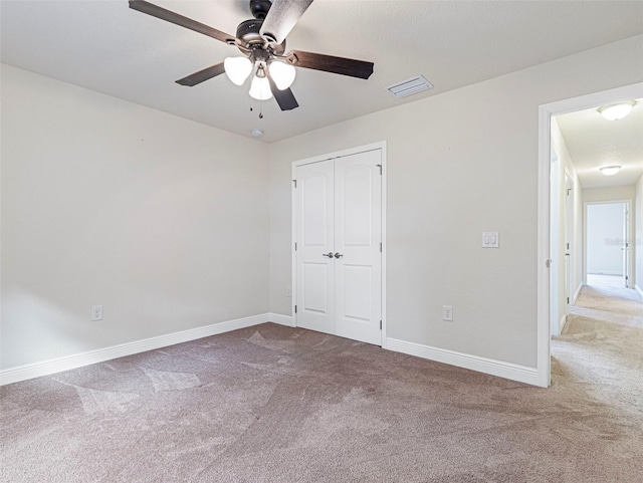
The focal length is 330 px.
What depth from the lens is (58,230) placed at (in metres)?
2.73

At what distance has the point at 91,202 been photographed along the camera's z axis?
9.55ft

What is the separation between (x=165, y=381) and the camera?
2543 millimetres

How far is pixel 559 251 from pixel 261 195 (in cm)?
372

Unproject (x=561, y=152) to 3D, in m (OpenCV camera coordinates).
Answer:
(2.83, -1.06, 3.87)

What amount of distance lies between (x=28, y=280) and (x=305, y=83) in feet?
8.94

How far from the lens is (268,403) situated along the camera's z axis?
220cm

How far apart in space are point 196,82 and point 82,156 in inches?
61.4

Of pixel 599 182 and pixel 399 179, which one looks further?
pixel 599 182

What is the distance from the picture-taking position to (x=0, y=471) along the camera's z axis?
1.54 metres

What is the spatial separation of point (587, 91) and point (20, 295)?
445 cm

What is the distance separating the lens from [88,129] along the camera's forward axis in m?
2.89

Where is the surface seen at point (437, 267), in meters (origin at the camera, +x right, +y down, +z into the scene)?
(1.06, 0.24, 3.00)

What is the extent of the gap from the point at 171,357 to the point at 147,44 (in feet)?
8.40

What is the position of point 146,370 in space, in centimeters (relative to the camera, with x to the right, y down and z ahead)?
(-147, 108, 275)

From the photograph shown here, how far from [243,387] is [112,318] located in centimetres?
152

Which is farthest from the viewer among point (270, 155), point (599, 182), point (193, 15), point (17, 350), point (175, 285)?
point (599, 182)

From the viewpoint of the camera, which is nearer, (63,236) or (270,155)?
(63,236)

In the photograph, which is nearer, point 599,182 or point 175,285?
point 175,285

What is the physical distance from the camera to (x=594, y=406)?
7.06 ft

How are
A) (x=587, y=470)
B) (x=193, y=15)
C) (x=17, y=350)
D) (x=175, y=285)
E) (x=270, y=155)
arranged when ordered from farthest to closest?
(x=270, y=155), (x=175, y=285), (x=17, y=350), (x=193, y=15), (x=587, y=470)

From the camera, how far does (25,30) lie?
2.08m

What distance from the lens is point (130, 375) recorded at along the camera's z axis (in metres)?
2.65
